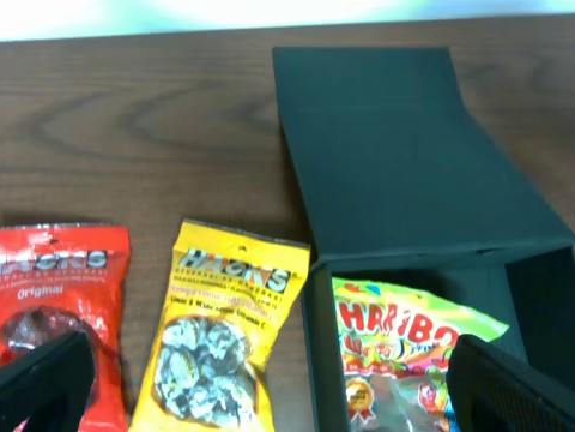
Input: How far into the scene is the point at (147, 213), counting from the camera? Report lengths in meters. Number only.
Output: 0.336
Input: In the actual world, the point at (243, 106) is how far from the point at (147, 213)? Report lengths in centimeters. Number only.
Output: 14.0
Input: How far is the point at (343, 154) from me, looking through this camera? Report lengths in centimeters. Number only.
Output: 34.7
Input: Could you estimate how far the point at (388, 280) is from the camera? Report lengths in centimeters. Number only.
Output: 34.3
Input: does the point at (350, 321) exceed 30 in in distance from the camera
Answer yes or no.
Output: No
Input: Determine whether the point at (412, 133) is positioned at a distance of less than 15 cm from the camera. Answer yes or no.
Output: No
